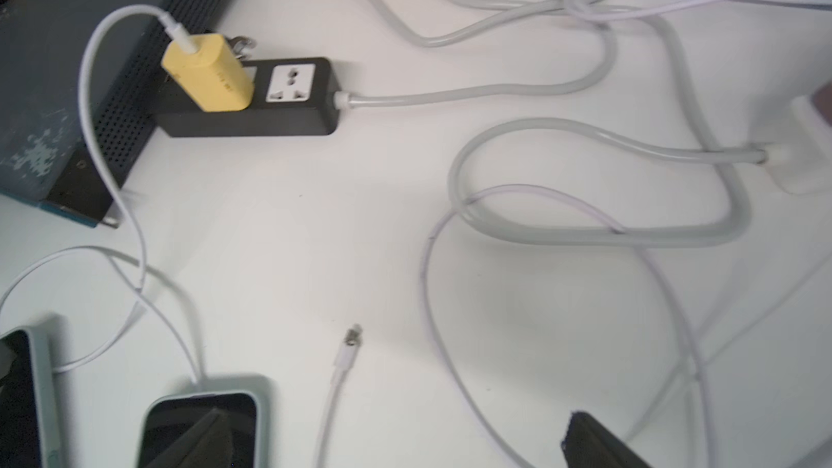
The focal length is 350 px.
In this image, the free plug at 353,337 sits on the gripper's left.
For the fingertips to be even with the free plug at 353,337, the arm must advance 10.8 centimetres.
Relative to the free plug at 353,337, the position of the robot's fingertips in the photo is lower.
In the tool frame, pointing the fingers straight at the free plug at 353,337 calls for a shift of 2.9 centimetres left and 6.7 centimetres down.
